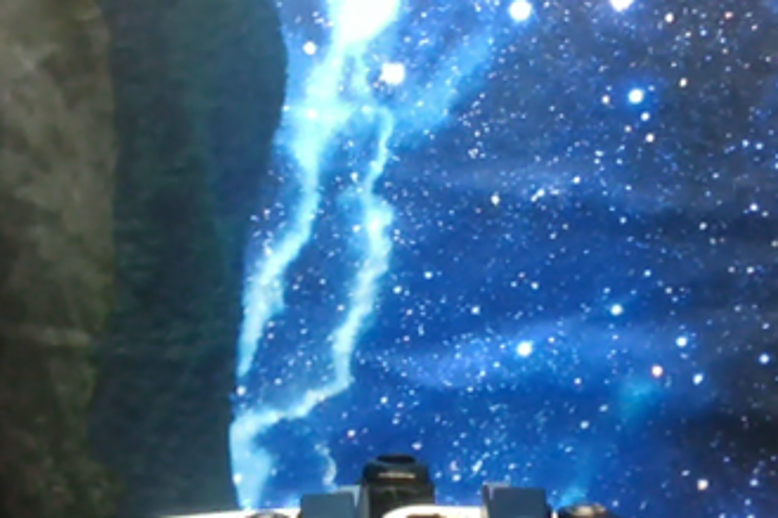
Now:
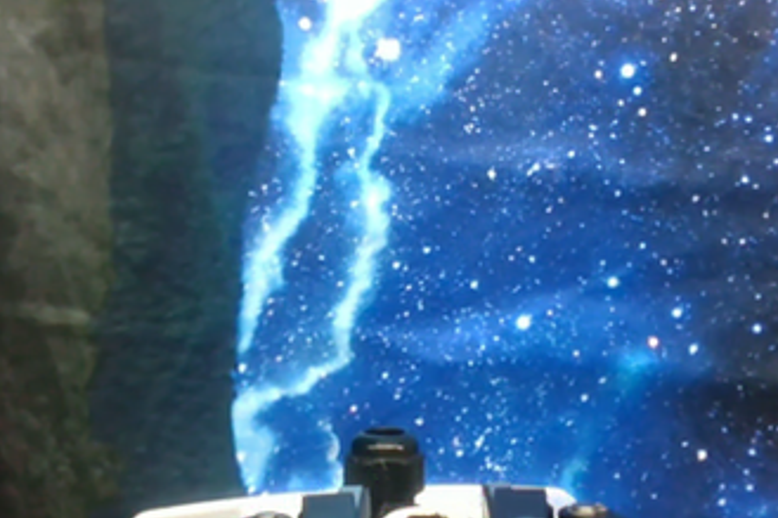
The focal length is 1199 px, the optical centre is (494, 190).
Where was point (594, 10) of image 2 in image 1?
[602, 34]
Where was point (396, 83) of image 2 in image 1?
[400, 108]
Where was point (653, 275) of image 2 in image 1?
[658, 303]
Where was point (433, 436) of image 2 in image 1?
[430, 460]
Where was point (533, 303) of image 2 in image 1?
[534, 330]
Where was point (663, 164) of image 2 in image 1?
[670, 190]
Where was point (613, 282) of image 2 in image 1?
[617, 310]
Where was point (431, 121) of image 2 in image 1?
[435, 146]
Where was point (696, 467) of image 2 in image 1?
[696, 496]
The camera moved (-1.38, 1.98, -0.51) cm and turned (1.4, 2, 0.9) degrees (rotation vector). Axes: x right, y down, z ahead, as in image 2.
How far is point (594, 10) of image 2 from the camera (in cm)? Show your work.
Match in image 1: (602, 34)
Lens distortion: small
Corrected for the turn = (602, 34) rotated by (-1.4, -2, -0.9) degrees = (557, 63)
Parallax in y = 63 - 10 = 53 px
Pixels from centre = 63 - 190 = -127 px
Depth = (focal length × move down - pixels from centre × move ahead) / parallax = (1199 × 1.98 - (-127) × (-0.51)) / 53 = (2374.02 - 64.77) / 53 = 2309.25 / 53 = 43.6 cm
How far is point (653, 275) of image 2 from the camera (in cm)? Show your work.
Match in image 1: (658, 303)
Lens distortion: small
Corrected for the turn = (658, 303) rotated by (-1.4, -2, -0.9) degrees = (618, 330)
Parallax in y = 330 - 275 = 55 px
Pixels from centre = 330 - 190 = 140 px
Depth = (focal length × move down - pixels from centre × move ahead) / parallax = (1199 × 1.98 - 140 × (-0.51)) / 55 = (2374.02 - (-71.4)) / 55 = 2445.42 / 55 = 44.5 cm
